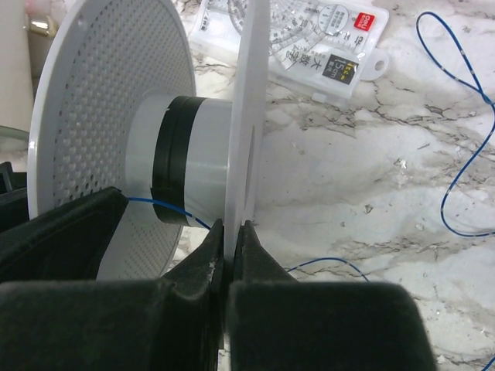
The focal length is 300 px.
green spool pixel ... No green spool in this image.
